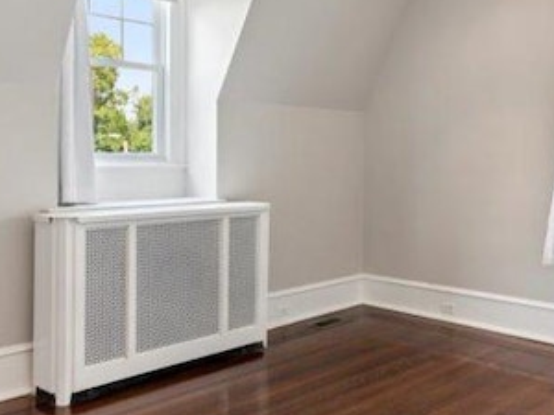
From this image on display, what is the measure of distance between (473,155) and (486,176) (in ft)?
0.56

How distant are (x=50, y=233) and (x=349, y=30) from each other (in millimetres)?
2380

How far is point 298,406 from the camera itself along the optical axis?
2.88m

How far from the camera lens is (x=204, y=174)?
400 centimetres

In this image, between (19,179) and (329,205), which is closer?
(19,179)

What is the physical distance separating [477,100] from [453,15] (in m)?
0.64

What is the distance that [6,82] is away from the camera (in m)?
3.05

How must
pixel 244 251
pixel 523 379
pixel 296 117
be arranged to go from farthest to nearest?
pixel 296 117 → pixel 244 251 → pixel 523 379

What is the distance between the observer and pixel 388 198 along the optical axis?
4.59 meters

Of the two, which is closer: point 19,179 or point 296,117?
point 19,179

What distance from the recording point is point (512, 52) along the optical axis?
3721mm

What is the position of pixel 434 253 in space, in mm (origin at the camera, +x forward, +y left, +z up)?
(4294, -1154, -329)

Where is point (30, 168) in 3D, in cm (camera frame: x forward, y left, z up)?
(316, 120, 20)

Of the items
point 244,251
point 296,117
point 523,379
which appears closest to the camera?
point 523,379

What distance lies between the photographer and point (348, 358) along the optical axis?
3524 millimetres

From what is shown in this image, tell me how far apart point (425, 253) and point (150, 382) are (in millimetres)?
2116

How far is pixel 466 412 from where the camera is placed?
2728 millimetres

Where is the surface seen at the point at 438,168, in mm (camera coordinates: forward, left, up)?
(4230, -1174, 283)

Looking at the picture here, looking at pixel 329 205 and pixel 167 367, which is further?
pixel 329 205

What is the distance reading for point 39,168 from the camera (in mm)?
3196

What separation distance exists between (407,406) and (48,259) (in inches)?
71.8

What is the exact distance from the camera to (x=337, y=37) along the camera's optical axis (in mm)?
4129

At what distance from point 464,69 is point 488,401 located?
223cm
